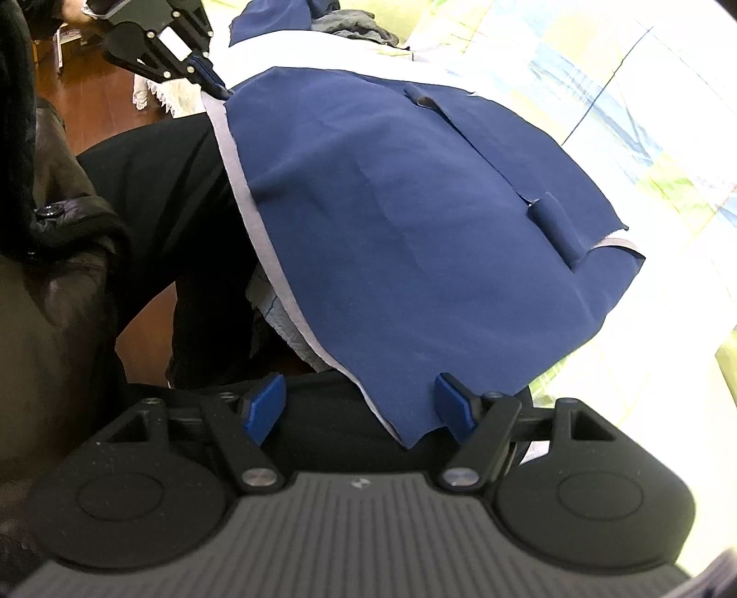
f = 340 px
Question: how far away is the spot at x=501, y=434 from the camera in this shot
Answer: Roughly 3 inches

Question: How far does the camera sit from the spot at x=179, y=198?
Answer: Roughly 10 inches

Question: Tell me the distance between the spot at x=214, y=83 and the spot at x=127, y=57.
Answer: Roughly 4 inches

